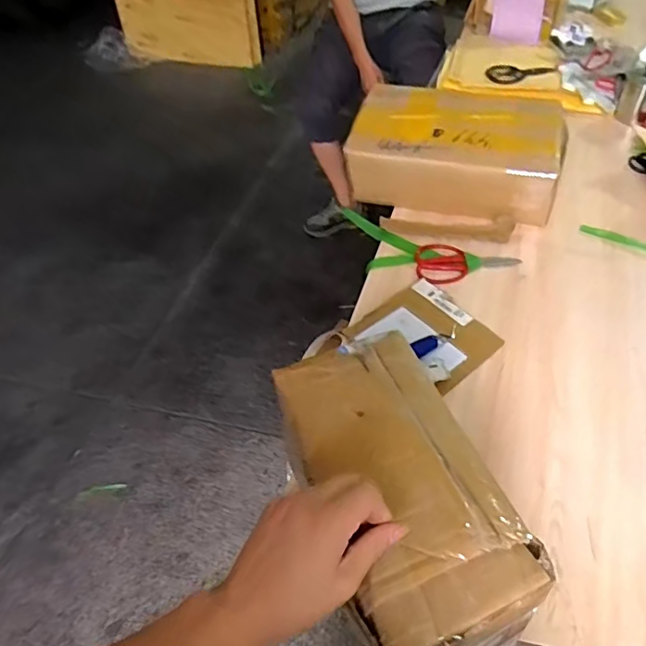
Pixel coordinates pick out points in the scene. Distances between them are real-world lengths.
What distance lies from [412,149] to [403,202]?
9.6cm

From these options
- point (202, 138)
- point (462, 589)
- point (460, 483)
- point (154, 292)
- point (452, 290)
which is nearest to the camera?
point (462, 589)

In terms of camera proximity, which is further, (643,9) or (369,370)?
(643,9)

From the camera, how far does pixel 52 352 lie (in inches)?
76.57

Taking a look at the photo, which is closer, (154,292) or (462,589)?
(462,589)

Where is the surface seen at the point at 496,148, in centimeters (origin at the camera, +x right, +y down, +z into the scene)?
(31.5, -30.4, 98.7)

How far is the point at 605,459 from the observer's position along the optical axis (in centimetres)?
66.4

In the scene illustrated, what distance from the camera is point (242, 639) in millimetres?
313

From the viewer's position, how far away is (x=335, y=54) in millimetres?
1894

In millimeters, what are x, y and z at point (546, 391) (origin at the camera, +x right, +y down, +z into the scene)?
(331, 100, 747)

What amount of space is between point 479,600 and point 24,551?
1.464m

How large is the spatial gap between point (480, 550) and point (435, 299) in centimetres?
54.7

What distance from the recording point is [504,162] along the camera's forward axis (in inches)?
38.62

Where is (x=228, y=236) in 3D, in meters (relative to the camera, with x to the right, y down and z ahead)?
(-0.351, -0.317, 2.304)

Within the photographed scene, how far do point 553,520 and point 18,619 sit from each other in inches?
54.24

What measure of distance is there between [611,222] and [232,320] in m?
1.488

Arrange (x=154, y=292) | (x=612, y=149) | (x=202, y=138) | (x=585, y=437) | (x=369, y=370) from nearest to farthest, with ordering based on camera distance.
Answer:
(x=369, y=370) < (x=585, y=437) < (x=612, y=149) < (x=154, y=292) < (x=202, y=138)

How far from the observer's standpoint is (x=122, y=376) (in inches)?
73.98

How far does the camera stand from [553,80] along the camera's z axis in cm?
128.8

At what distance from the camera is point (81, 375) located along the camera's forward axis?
6.181 ft

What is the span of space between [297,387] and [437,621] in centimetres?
24.2

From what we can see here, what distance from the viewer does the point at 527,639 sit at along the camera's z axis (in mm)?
529

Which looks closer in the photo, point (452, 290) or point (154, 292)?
point (452, 290)
